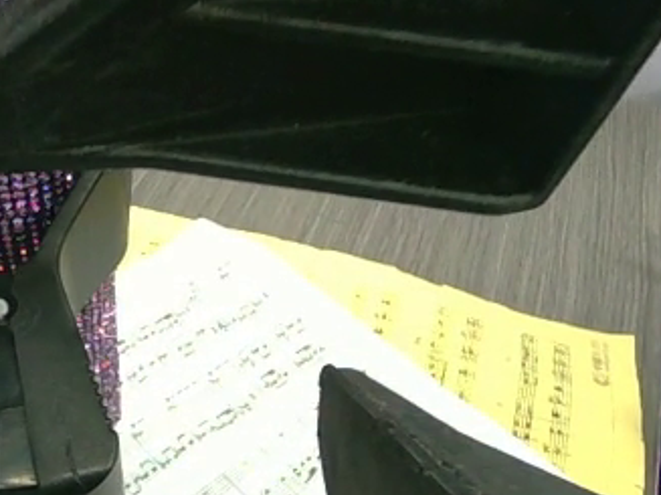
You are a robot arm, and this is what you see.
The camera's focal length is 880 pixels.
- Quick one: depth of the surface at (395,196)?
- 12.0 centimeters
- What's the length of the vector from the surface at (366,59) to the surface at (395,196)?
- 1.8 centimeters
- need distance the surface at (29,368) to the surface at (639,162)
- 51.8 centimeters
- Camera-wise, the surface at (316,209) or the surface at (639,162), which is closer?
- The surface at (316,209)
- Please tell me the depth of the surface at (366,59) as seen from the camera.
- 11.4 centimeters
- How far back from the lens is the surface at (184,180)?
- 50.6 centimeters
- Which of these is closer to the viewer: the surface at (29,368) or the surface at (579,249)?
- The surface at (29,368)
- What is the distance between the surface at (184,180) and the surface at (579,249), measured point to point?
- 21.9 centimeters
